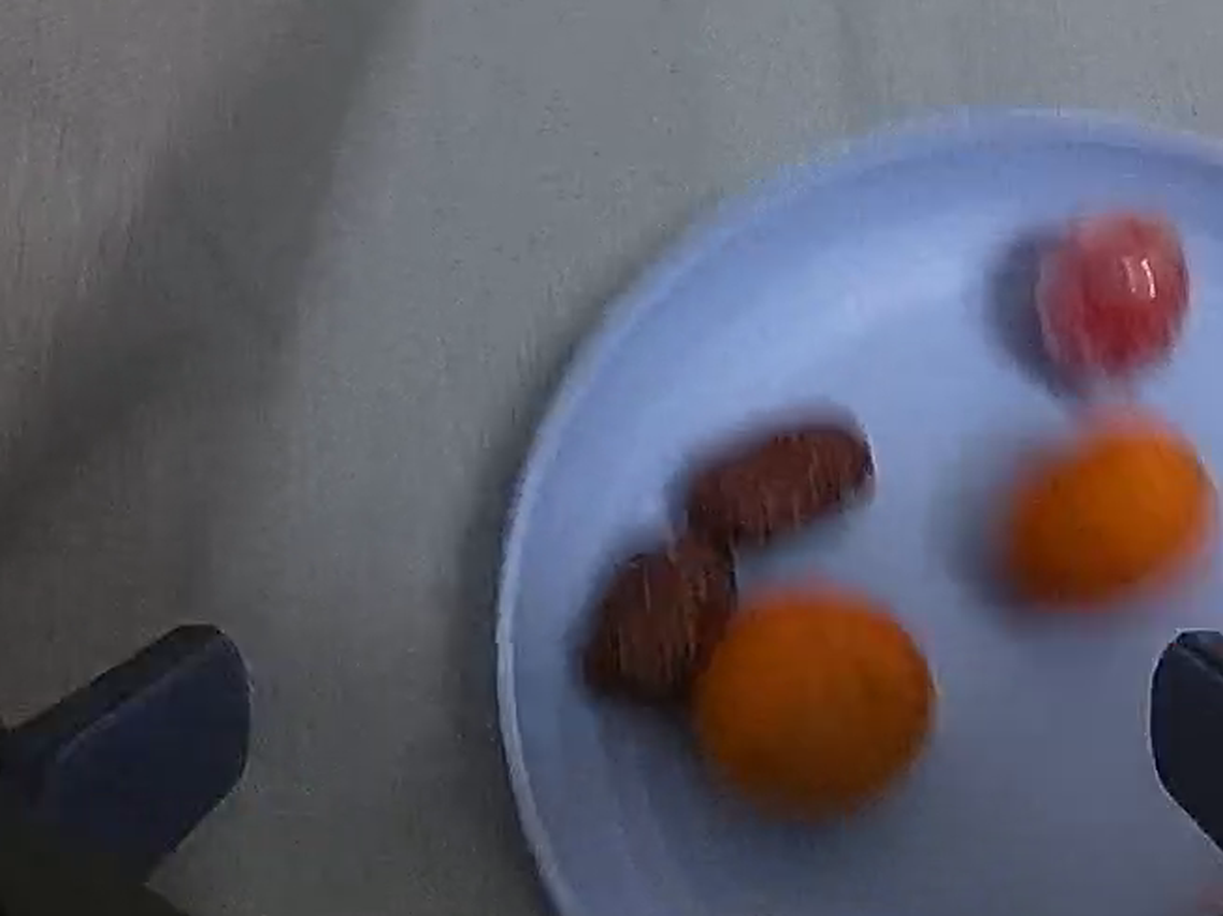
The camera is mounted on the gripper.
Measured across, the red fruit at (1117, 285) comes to 29 mm.
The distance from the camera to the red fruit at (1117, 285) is 245 mm.
